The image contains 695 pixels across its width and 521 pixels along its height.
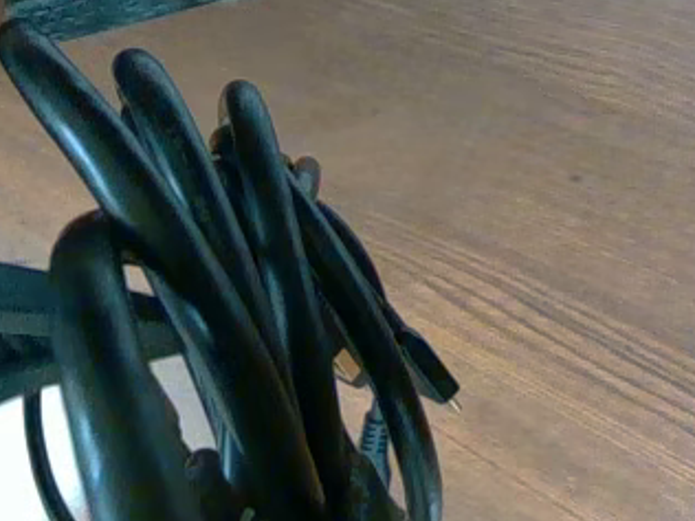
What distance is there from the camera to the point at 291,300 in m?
0.097

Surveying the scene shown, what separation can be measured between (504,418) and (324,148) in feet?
0.727

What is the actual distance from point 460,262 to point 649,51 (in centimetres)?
18.4

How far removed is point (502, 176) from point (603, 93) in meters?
0.084

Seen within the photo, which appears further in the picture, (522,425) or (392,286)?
(392,286)

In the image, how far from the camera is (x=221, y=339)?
0.081 m

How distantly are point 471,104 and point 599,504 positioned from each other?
26.0 centimetres

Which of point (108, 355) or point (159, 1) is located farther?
point (159, 1)

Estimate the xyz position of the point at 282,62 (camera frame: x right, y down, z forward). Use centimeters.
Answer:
(-5.1, -15.4, 54.8)

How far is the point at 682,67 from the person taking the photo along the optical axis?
45.6 centimetres

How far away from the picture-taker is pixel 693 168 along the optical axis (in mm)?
434

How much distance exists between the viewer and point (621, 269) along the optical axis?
1.401ft

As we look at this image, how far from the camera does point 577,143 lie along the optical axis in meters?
0.459

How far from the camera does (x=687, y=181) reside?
433mm

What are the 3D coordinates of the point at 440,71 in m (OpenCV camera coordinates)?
(0.065, -0.134, 0.505)

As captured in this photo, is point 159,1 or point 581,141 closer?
point 159,1

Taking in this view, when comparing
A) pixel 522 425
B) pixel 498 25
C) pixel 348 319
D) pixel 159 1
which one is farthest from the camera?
pixel 498 25

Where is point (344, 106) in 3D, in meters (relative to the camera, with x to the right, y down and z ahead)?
(-0.003, -0.113, 0.519)

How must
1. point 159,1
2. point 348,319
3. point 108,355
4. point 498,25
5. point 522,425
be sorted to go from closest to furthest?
point 108,355 → point 348,319 → point 159,1 → point 522,425 → point 498,25

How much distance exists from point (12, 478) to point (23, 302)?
0.468m

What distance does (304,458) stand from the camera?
0.082 metres

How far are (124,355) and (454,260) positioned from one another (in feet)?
1.314

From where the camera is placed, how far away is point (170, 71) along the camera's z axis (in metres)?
0.579
